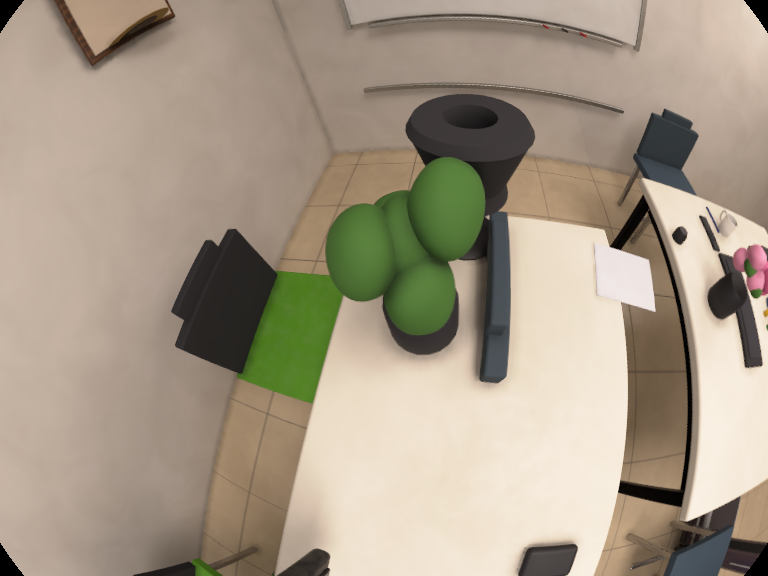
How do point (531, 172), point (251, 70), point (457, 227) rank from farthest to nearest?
point (531, 172) > point (251, 70) > point (457, 227)

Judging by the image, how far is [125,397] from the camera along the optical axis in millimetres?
753

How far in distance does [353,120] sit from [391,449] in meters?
2.29

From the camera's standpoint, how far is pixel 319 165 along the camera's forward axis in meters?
2.18

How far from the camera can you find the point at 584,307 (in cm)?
58.3

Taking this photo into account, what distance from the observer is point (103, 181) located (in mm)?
605

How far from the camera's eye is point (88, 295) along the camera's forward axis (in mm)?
611

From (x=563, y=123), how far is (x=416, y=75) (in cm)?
115.2

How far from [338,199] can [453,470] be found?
76.14 inches

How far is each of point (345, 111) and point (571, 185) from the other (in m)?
1.88

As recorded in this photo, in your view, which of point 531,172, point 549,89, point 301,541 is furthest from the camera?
point 531,172

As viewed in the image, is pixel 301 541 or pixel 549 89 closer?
pixel 301 541

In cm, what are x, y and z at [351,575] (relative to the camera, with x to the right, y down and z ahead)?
(-7.4, 65.5, 38.6)

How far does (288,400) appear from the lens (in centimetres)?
136.8

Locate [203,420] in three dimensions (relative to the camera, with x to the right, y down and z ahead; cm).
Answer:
(-100.7, 73.9, 120.0)

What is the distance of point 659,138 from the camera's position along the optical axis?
93.7 cm

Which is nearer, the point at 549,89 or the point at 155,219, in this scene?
the point at 155,219

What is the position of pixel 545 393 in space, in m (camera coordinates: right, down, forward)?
(0.360, 0.235, 0.517)

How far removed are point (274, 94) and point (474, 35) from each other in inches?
53.79

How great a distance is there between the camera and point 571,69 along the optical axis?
3.725ft

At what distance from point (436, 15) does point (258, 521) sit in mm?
3148

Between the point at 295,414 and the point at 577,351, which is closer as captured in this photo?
the point at 577,351

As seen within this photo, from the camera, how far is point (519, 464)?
45.8 centimetres
